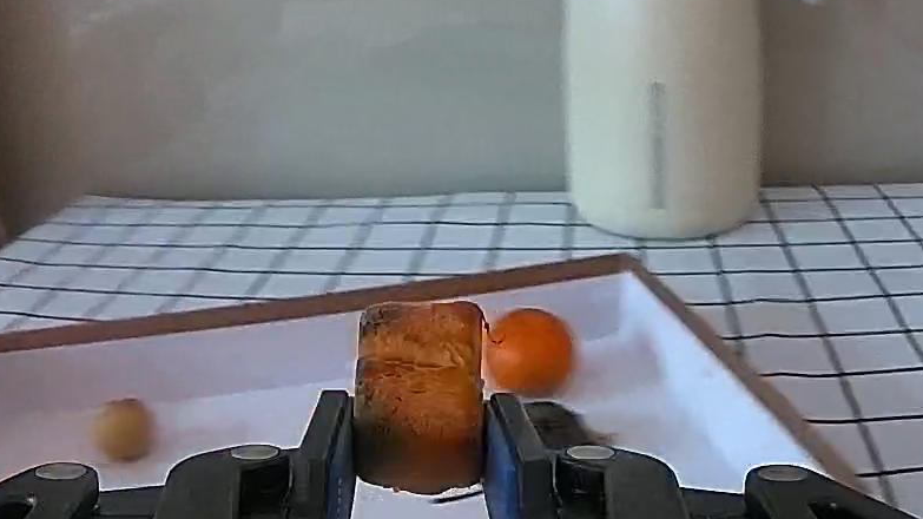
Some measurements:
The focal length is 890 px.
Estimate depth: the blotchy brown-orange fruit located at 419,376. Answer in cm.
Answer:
14
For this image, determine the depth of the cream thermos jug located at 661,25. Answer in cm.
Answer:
51
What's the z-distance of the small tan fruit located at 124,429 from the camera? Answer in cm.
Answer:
36
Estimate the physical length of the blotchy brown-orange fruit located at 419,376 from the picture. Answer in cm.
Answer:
3
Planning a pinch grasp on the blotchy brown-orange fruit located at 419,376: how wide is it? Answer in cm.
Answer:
2
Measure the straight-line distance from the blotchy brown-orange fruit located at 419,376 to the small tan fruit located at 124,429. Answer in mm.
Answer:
261
